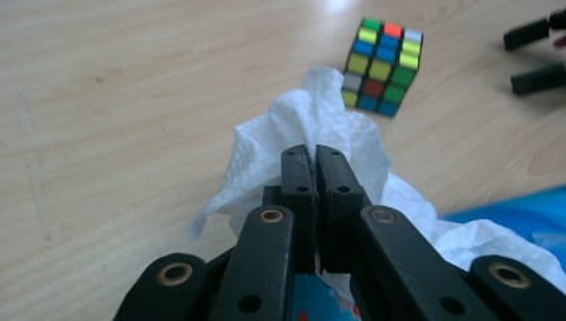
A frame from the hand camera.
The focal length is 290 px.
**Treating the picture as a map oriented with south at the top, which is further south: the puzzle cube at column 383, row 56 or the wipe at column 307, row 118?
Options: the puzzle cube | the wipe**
the puzzle cube

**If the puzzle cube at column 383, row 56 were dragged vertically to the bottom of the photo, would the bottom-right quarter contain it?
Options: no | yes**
yes

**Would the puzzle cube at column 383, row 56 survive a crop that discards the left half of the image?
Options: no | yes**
yes

